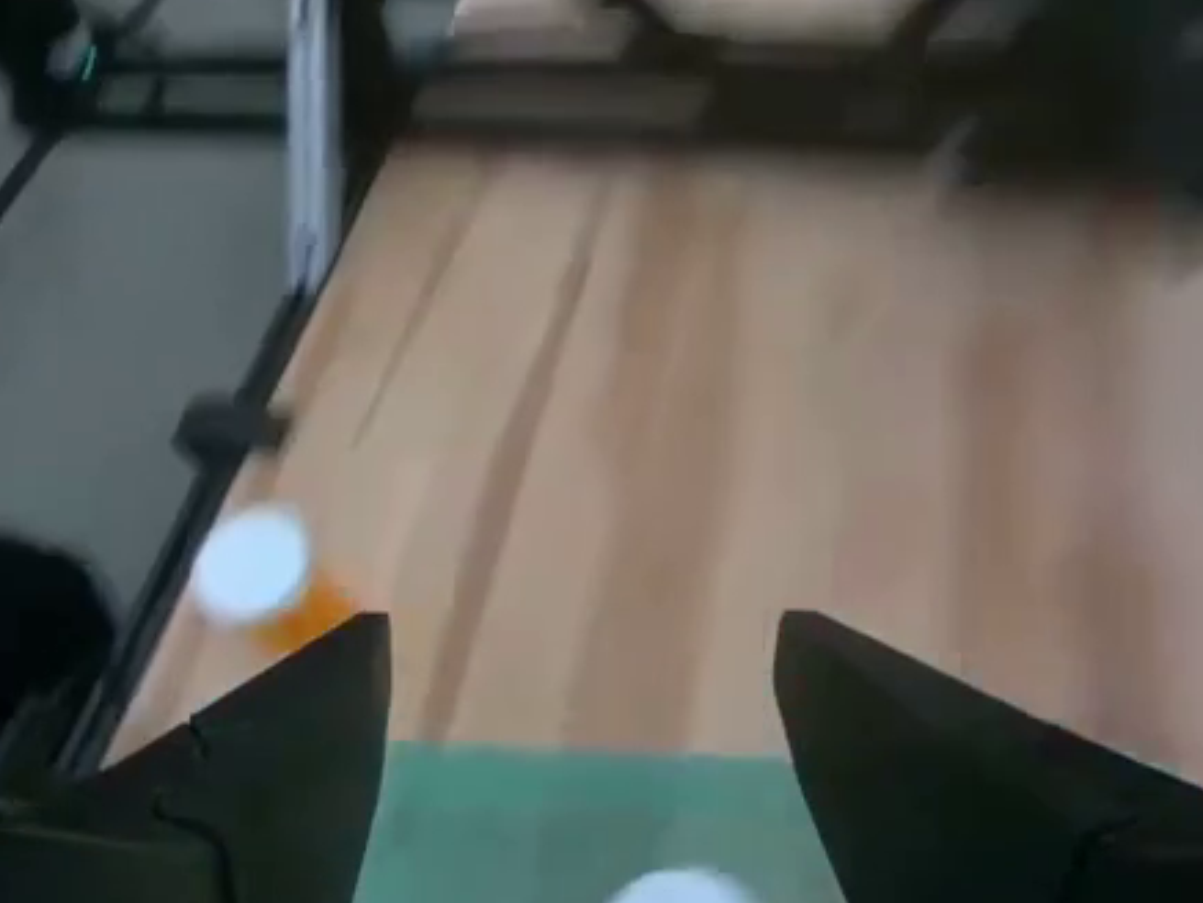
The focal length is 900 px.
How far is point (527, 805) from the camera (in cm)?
33.2
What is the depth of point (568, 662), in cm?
35.7
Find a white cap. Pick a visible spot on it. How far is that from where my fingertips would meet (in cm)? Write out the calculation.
Where the fingertips would meet: at (590, 645), depth: about 10.9 cm
White cap: at (251, 565), depth: about 33.0 cm
Forward = object depth - fingertip depth = 33.0 - 10.9 = 22.1 cm
Right of the fingertips: about -10.4 cm
Down from the fingertips: about 0.8 cm
Total distance = sqrt(forward^2 + right^2 + down^2) = sqrt(22.1^2 + (-10.4)^2 + 0.8^2) = 24.4 cm
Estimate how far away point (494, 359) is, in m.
0.444
